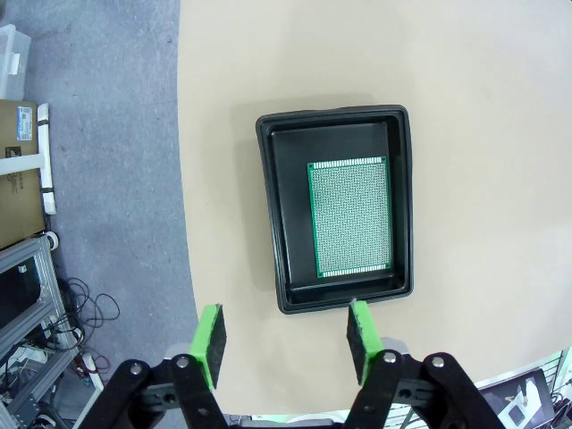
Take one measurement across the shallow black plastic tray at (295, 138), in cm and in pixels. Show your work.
Real size ≈ 13.3 cm
Edge pixels: (270, 215), (411, 197)
Apparent size = √((411 − 270)² + (215 − 197)²) = 142 px
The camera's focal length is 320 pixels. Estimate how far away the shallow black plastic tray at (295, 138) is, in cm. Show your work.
Depth = focal length × real size / apparent size = 320 × 13.3 / 142 = 30.0 cm
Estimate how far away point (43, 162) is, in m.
1.09
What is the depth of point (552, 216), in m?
0.33
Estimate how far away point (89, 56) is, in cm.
102.6
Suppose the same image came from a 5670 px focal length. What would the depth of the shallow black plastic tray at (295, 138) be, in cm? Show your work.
Depth = focal length × real size / apparent size = 5670 × 13.3 / 142 = 531.1 cm
